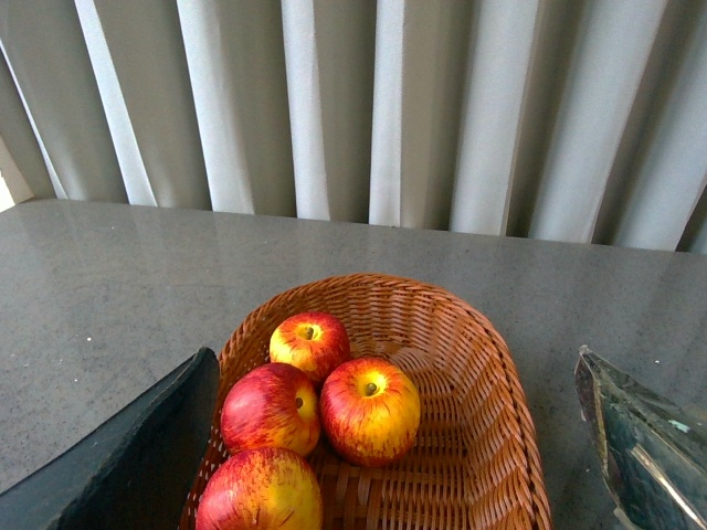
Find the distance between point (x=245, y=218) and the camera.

73.5cm.

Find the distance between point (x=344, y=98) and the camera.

62.2cm.

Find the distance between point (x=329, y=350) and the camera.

35.1cm.

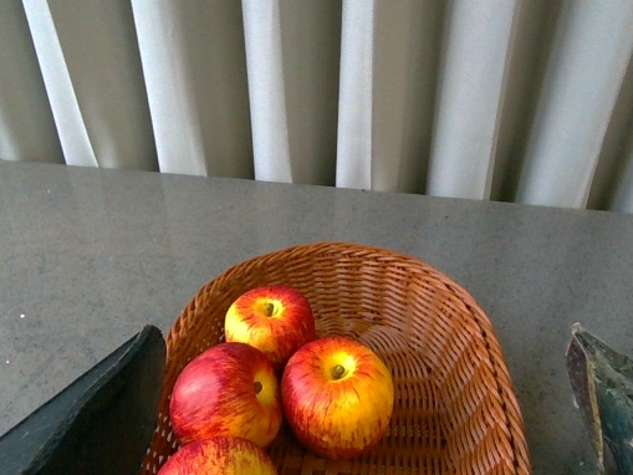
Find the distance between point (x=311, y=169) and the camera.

72.9cm.

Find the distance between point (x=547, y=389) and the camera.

40.2cm.

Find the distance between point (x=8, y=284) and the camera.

52.6cm.

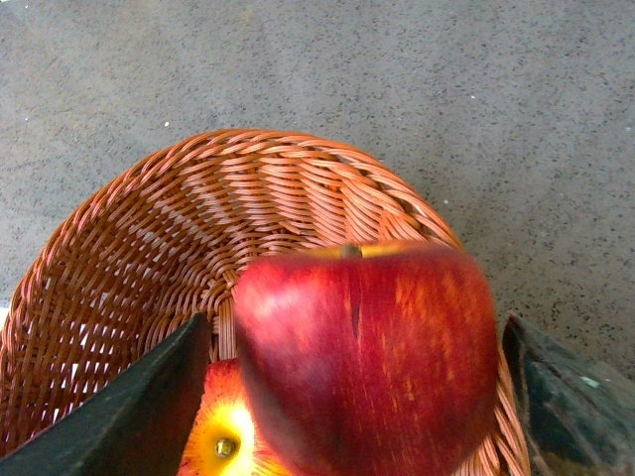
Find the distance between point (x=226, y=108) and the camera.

31.1cm.

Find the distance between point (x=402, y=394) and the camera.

8.2cm.

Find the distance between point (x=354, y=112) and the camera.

28.6cm.

